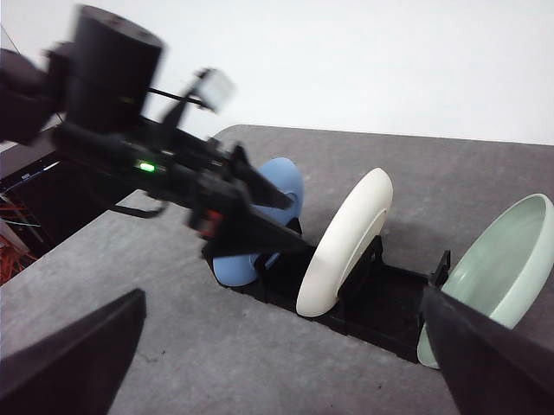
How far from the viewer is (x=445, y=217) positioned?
609 millimetres

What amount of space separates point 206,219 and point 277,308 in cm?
28.4

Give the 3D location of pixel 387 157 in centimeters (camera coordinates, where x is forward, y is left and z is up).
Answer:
(78.9, -20.7, 9.8)

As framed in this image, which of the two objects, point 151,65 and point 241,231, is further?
point 241,231

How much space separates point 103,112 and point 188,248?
46.9 centimetres

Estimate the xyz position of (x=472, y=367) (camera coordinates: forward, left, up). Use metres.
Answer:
(0.088, -0.042, -0.036)

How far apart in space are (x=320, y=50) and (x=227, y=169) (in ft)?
1.950

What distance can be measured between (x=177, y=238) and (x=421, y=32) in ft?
1.939

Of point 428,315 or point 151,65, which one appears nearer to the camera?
point 428,315

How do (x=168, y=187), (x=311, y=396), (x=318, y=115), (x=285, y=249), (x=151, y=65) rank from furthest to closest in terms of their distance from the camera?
(x=318, y=115)
(x=311, y=396)
(x=285, y=249)
(x=168, y=187)
(x=151, y=65)

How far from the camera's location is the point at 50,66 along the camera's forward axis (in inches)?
11.27

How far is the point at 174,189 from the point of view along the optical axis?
12.39 inches

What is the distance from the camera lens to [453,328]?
0.098m

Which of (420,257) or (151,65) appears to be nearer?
(151,65)

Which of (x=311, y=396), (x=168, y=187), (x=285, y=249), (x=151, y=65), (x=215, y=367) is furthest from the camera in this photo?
(x=215, y=367)

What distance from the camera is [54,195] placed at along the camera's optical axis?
1.594 metres

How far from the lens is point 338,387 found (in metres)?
0.439

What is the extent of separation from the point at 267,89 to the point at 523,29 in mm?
571

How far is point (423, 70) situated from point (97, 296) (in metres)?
0.722

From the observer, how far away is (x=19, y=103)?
0.932ft

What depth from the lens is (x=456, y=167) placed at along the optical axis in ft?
2.294

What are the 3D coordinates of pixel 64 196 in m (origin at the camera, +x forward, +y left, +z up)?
(1.628, 0.910, 0.040)

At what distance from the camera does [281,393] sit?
0.451 metres
